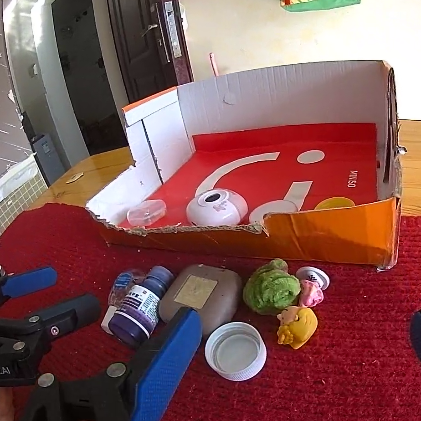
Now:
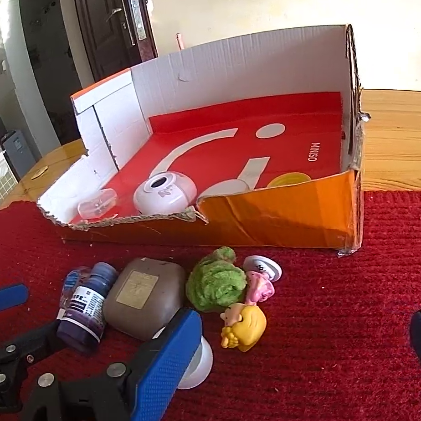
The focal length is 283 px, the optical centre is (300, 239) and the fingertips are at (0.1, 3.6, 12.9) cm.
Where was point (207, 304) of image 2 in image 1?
[264, 306]
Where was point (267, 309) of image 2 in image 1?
[317, 313]
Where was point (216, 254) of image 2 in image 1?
[273, 264]
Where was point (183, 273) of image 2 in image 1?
[239, 279]
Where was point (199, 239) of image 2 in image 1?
[252, 251]
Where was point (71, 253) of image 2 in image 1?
[117, 256]
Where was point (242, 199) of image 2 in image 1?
[303, 217]
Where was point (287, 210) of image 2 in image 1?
[339, 229]
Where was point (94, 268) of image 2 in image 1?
[151, 270]
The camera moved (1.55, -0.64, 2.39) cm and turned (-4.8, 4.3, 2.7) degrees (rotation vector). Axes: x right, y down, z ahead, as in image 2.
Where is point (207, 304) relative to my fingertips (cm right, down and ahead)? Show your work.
Same point in image 1: (264, 306)
Lens distortion: too large to triangulate
Estimated depth ≈ 13.7 cm
Right of the camera ≈ -4.8 cm
Down from the camera ≈ 3.3 cm
Offset = (right, down, depth) - fingertips = (-4.8, 3.3, 13.7) - (0.1, 3.6, 12.9) = (-4.9, -0.3, 0.8) cm
Between the fingers? maybe
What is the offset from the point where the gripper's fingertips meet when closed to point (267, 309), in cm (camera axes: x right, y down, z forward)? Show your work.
Same point in image 1: (317, 313)
Lens distortion: small
Without the rotation = (317, 313) rotated by (4.8, -4.3, -2.7) degrees = (298, 288)
Shift in x = 298 - 267 = 31 px
Pixels from centre = 298 - 300 = -2 px
Depth = (focal length · move right - pixels from centre · move ahead) / shift = (283 · 1.55 - (-2) · 2.39) / 31 = (438.65 - (-4.78)) / 31 = 443.43 / 31 = 14.3 cm
Right of the camera = (x - centre x) · depth / focal length = (267 - 300) · 14.3 / 283 = -1.7 cm
Down from the camera = (y - centre y) · depth / focal length = (309 - 239) · 14.3 / 283 = 3.5 cm
Offset = (right, down, depth) - fingertips = (-1.7, 3.5, 14.3) - (0.1, 3.6, 12.9) = (-1.8, -0.1, 1.4) cm
Between the fingers? maybe
